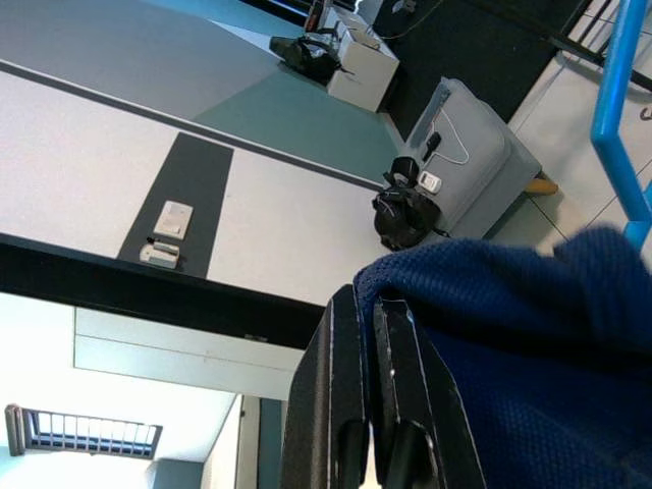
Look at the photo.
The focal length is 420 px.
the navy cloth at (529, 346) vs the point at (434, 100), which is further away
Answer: Looks like the point at (434, 100).
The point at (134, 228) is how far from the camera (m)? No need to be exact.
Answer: Looks like 1.03 metres.
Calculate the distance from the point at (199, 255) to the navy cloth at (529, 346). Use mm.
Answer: Estimated: 1014 millimetres.
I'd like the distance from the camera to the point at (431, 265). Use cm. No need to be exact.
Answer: It's about 9 centimetres away.
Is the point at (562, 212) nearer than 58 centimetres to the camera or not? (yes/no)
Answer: No.
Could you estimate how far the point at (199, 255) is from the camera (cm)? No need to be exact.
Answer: The point at (199, 255) sits about 104 centimetres away.
